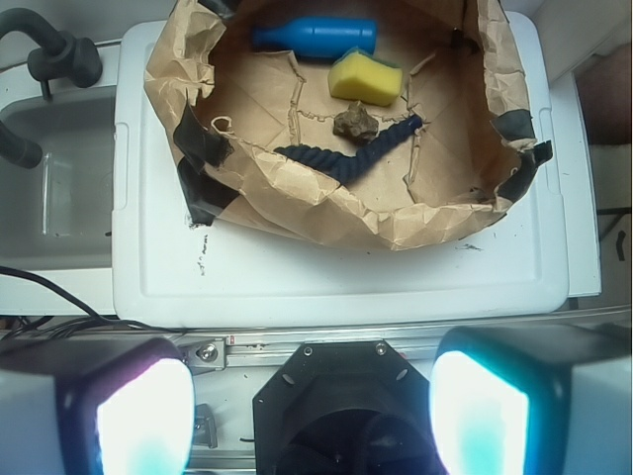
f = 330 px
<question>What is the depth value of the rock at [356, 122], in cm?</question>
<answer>27.5 cm</answer>
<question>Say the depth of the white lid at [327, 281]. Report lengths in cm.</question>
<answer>28.5 cm</answer>
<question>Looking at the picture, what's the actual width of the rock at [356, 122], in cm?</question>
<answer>2.8 cm</answer>
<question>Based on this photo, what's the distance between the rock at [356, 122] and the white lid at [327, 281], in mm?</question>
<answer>138 mm</answer>
